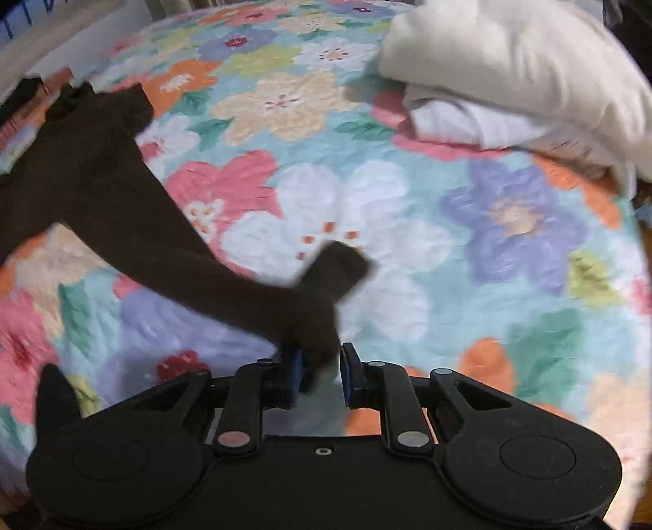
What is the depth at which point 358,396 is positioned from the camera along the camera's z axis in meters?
0.094

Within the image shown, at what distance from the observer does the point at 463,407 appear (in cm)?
6.7

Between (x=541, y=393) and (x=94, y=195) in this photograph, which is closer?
(x=541, y=393)

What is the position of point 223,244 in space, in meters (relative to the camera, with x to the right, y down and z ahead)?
(-0.077, -0.033, 0.231)

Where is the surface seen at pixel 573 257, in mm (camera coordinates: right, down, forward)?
(234, -28, 214)

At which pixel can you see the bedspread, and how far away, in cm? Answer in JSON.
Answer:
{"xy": [448, 245], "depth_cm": 22.3}

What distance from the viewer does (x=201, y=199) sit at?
253mm

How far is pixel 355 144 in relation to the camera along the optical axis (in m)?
0.272

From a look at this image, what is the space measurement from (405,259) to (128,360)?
0.221 meters

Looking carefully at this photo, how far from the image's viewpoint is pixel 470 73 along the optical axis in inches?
8.75

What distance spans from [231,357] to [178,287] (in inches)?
2.64

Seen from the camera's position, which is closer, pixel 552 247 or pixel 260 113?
pixel 552 247

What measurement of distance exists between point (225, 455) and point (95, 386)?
0.215m

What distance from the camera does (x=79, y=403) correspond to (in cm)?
18.3

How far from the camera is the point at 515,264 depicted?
0.704 ft

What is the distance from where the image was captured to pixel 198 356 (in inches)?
7.66

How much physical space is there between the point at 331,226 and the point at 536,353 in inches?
7.33

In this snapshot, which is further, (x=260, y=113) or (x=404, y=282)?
(x=260, y=113)
